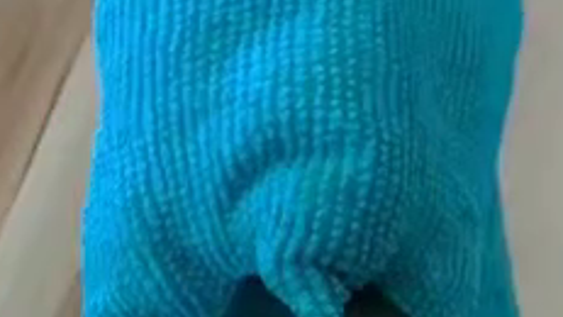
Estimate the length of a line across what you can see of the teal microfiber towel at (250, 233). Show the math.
Actual size ≈ 6.4 cm
Edges: (84, 246), (499, 216)
Size in pixels = √((499 − 84)² + (246 − 216)²) = 416 px
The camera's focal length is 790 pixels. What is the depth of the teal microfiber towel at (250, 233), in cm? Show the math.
Depth = focal length × actual size ÷ size in pixels = 790 × 6.4 ÷ 416 = 12.2 cm
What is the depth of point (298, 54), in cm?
10.9
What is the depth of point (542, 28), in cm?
27.5
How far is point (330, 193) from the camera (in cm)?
9.9
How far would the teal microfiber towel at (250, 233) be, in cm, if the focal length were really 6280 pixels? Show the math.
Depth = focal length × actual size ÷ size in pixels = 6280 × 6.4 ÷ 416 = 96.6 cm
